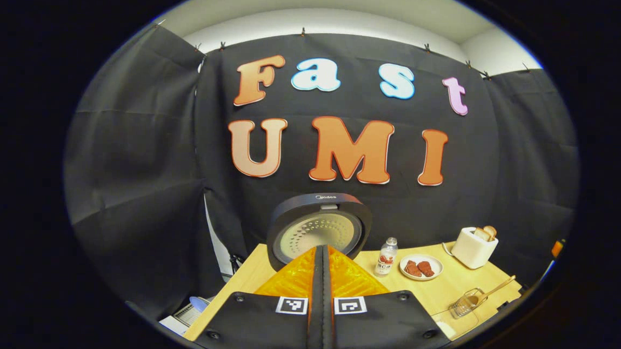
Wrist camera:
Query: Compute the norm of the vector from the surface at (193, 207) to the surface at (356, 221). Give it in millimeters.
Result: Just about 822 mm.
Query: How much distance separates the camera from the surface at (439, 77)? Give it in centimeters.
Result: The depth is 59 cm.
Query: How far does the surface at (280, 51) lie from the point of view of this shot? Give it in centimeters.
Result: Maybe 67 cm.
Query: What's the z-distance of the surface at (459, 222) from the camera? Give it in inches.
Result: Depth: 26 in.
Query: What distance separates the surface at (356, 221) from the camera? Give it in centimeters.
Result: 32 cm from the camera.
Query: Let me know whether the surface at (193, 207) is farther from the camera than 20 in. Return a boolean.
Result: true
